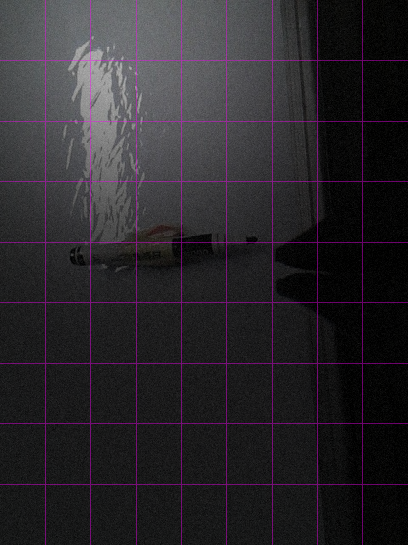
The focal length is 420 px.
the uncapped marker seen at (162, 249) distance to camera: 28.6 centimeters
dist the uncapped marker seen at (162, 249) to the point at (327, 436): 16.3 centimeters
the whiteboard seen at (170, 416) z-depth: 30.8 centimeters
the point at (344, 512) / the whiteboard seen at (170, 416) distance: 12.8 centimeters
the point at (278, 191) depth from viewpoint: 29.0 centimeters
